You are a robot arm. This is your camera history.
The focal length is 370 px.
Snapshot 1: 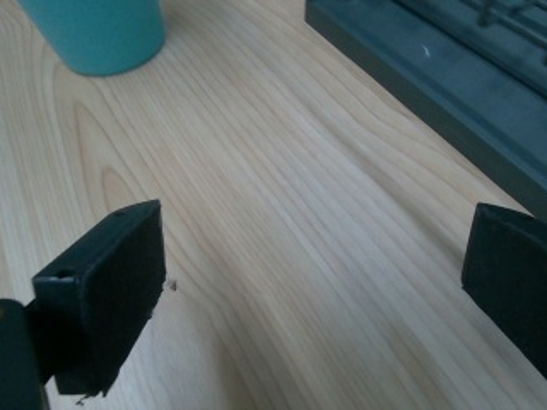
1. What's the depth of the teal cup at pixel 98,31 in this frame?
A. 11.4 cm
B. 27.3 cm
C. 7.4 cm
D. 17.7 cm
D.
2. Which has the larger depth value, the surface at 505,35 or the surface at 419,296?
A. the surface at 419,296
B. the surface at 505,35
B.
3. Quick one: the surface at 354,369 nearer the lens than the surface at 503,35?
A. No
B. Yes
B.
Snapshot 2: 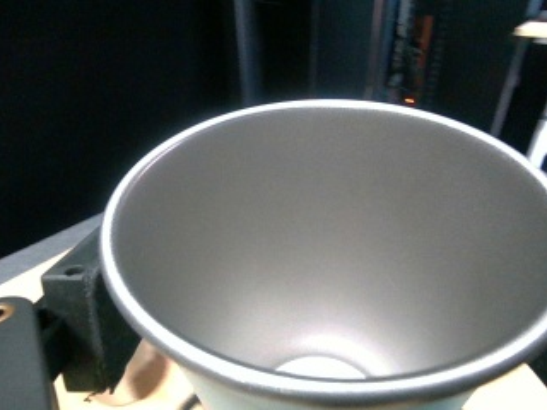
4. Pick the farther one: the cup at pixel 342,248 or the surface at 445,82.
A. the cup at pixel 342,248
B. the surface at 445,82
B.
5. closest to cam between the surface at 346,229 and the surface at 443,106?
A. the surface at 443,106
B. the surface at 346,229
B.
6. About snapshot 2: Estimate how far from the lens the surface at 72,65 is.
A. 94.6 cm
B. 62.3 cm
A.
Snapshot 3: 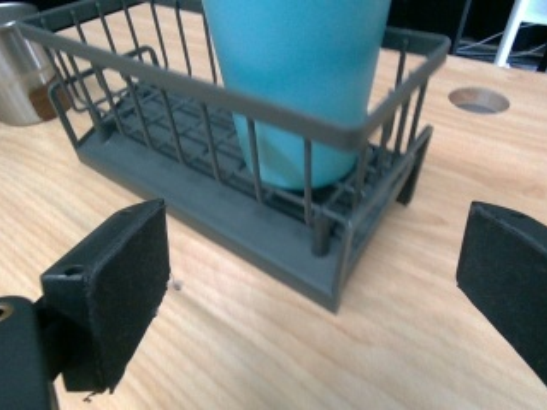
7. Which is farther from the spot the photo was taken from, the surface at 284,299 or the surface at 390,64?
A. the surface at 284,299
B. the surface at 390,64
B.
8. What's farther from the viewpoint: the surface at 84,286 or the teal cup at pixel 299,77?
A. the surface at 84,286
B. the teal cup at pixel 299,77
B.
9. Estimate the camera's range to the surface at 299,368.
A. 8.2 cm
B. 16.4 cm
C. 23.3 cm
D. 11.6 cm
B.
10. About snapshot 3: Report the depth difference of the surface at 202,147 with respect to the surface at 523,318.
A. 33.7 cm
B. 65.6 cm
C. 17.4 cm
C.
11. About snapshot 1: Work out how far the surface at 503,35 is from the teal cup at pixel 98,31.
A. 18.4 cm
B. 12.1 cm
A.
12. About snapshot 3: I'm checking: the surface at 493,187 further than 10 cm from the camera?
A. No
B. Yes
B.
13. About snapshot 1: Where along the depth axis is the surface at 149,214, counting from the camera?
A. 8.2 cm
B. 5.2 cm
A.
